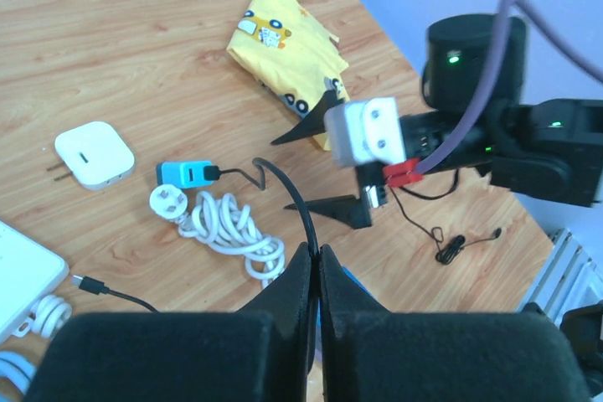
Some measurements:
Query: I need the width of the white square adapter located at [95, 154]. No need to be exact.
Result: About 0.06 metres.
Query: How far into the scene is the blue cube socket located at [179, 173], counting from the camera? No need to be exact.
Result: About 0.37 metres.
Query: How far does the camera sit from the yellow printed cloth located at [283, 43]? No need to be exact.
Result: About 0.50 metres.
